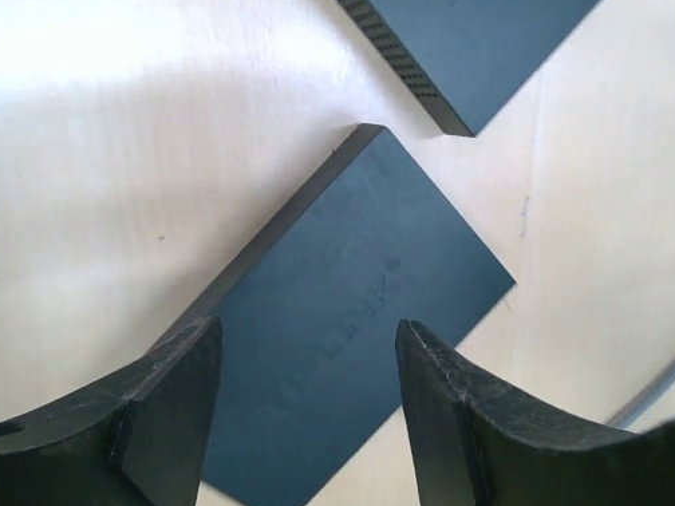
(1) What's the distance to the surface at (489, 462) from the camera position?
Solution: Approximately 6.6 cm.
(2) What's the camera depth reading for the surface at (62, 449)?
Solution: Approximately 6.1 cm.
(3) The surface at (647, 312) is it farther from camera than the surface at (272, 115)?
Solution: Yes.
(4) Can you tell how far the surface at (607, 213) is from the camera?
Solution: Approximately 27.8 cm.
(5) Work out how far the surface at (190, 202) is from the camera's viewpoint.
Solution: Approximately 20.9 cm.
(6) Quick one: depth of the surface at (178, 291)?
Solution: Approximately 21.6 cm.
(7) Any idea how far the surface at (272, 115) is from the surface at (190, 202)?
Solution: Approximately 4.7 cm.
(8) How long would a straight line from the surface at (607, 213) to the surface at (489, 462) be?
Solution: Approximately 24.9 cm.
